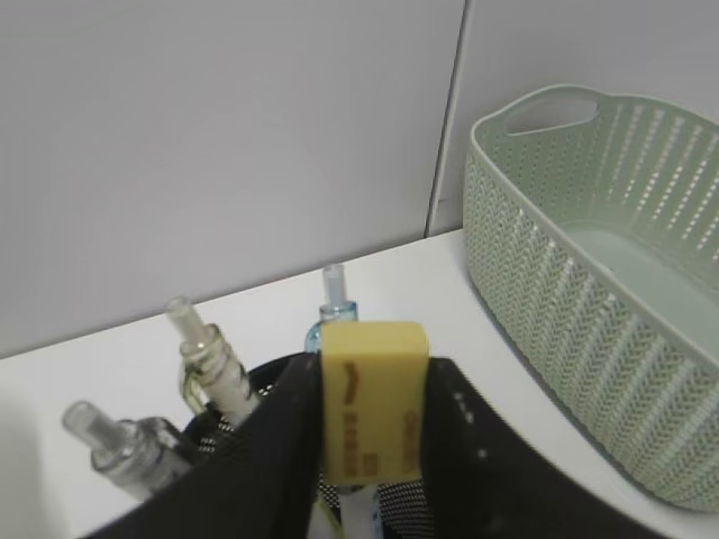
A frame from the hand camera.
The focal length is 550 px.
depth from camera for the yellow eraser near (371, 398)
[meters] 0.107
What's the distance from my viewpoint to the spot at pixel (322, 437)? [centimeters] 11.0
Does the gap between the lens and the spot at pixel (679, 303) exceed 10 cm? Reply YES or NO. YES.
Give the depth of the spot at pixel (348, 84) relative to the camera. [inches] 10.7
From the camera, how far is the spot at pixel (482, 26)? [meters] 0.291
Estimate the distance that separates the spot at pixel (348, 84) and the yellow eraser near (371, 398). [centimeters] 20.0
